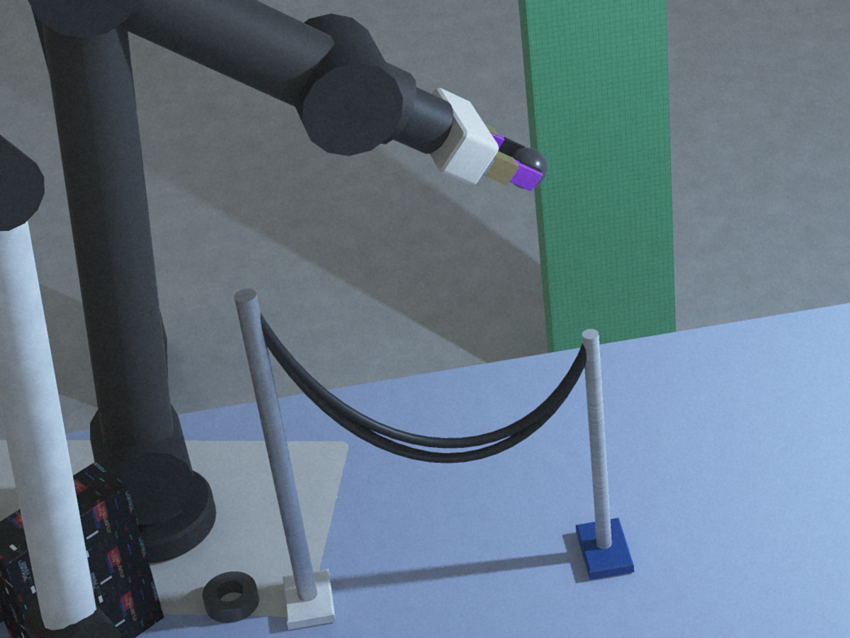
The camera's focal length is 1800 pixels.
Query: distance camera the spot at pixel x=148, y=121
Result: approximately 4.58 m
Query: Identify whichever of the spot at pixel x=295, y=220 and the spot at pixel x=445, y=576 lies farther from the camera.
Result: the spot at pixel x=295, y=220
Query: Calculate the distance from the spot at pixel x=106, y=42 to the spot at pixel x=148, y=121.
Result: approximately 2.85 m
